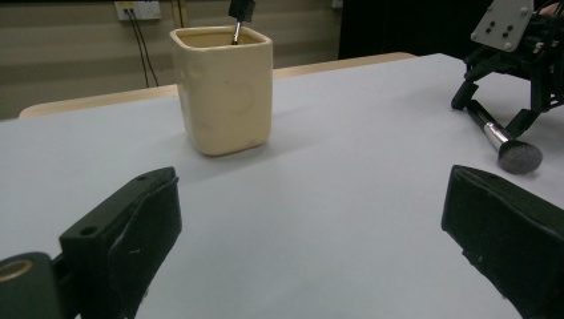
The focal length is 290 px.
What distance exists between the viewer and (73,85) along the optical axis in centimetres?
121.9

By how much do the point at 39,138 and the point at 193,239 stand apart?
0.236 meters

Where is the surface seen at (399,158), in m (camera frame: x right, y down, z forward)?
(0.125, -0.001, 0.307)

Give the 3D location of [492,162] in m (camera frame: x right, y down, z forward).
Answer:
(0.226, 0.003, 0.308)

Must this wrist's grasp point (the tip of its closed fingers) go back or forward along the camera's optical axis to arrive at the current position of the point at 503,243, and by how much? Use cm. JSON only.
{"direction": "back", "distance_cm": 4.5}

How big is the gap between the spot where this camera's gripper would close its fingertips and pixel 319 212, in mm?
132

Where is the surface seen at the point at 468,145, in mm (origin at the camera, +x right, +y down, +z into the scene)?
(219, -17, 337)

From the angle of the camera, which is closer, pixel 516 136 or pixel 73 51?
pixel 516 136

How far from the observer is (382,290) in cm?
18.4

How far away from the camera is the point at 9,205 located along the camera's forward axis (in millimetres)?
231

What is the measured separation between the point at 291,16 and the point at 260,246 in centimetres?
166.1

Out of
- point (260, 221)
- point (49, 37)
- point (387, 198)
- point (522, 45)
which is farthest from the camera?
point (49, 37)

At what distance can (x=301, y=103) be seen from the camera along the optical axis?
0.413 metres

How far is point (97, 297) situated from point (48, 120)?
1.248ft

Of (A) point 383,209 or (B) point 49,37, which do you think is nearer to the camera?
(A) point 383,209

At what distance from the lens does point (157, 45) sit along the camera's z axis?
132.0cm

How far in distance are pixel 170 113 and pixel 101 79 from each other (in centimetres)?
114.3

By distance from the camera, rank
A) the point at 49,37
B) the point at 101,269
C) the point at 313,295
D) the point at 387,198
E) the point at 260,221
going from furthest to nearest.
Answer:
the point at 49,37, the point at 387,198, the point at 260,221, the point at 313,295, the point at 101,269

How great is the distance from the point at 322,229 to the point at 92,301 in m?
0.180

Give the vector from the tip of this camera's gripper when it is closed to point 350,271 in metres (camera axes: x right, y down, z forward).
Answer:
(0.036, 0.068, 0.080)

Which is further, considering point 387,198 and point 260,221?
point 387,198

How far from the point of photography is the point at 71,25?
1.118 meters

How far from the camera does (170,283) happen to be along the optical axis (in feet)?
0.596

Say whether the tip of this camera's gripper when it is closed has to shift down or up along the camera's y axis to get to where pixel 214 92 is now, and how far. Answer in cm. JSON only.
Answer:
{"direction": "up", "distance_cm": 6.6}

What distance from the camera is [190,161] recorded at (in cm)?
28.8

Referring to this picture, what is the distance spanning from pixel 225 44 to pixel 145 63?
3.966ft

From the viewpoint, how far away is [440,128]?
368mm
